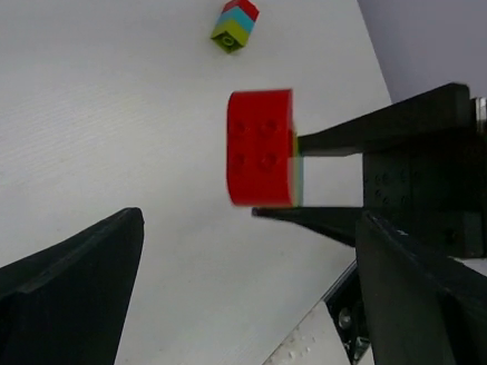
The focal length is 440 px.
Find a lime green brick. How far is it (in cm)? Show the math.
Location: (230, 37)
Edge pixels: (219, 25), (241, 47)
Span in pixels = sqrt((241 - 219)**2 + (47 - 25)**2) = 31 px
Actual span ~ 3.5 cm
Distance from the camera = focal length * actual span / span in pixels = 440 * 3.5 / 31 = 49.7 cm
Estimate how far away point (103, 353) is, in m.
0.11
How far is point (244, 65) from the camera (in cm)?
54.2
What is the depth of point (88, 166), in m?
0.40
